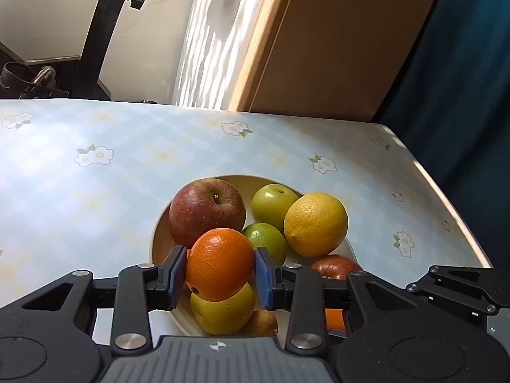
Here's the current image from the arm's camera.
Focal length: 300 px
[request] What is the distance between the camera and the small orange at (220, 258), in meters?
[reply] 0.137 m.
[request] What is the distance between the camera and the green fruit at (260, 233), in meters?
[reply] 0.238 m.
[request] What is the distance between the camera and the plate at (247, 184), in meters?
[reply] 0.316 m.
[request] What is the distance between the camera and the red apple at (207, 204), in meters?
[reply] 0.230 m.
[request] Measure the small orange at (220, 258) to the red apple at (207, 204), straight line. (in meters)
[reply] 0.096 m.
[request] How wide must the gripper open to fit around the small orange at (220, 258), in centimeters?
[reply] 3.2 cm.
